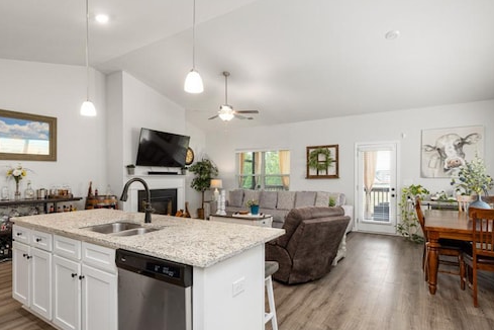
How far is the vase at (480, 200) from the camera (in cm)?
327.5
